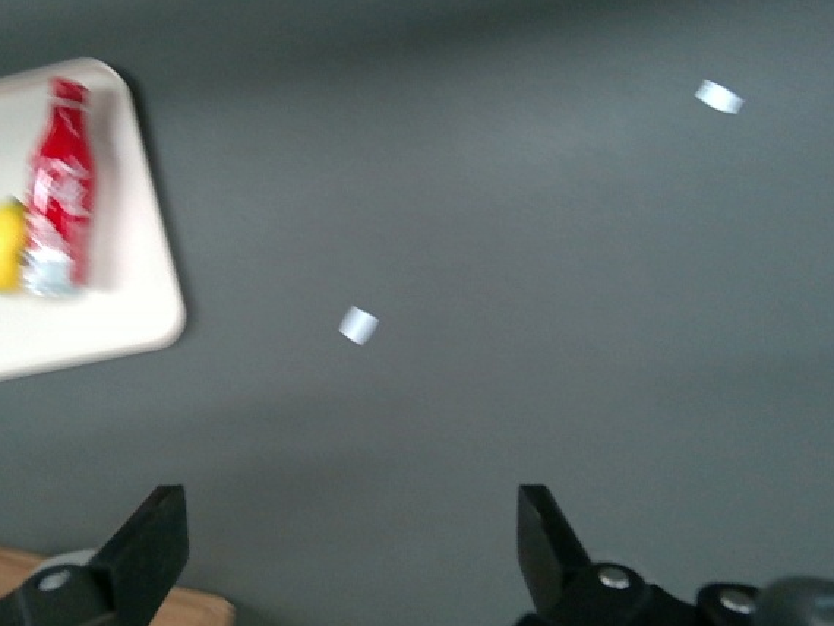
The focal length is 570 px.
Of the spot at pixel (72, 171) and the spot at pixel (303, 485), the spot at pixel (72, 171) is higher.
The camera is 520 mm above the tabletop.
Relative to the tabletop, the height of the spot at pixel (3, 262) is 46 mm.
